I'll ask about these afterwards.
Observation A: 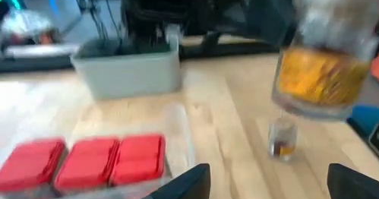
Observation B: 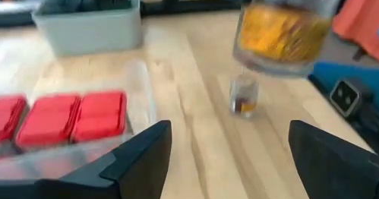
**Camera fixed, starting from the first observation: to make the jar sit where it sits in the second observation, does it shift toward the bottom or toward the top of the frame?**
Toward the top

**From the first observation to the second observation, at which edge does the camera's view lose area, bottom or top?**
Top

